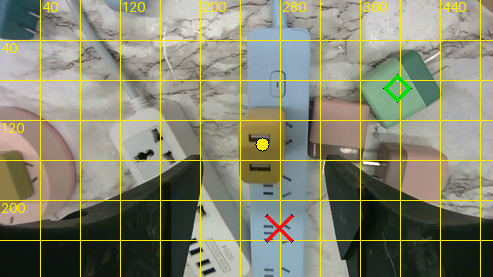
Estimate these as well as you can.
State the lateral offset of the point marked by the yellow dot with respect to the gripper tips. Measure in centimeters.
left by 0.2 centimeters
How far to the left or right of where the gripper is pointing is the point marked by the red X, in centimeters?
right by 0.9 centimeters
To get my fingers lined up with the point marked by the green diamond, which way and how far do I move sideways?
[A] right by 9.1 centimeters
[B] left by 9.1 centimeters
[A] right by 9.1 centimeters
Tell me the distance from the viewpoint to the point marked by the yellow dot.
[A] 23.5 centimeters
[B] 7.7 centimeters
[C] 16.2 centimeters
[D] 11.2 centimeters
[C] 16.2 centimeters
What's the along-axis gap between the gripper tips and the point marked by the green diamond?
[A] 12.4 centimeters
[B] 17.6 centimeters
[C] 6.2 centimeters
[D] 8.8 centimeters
[C] 6.2 centimeters
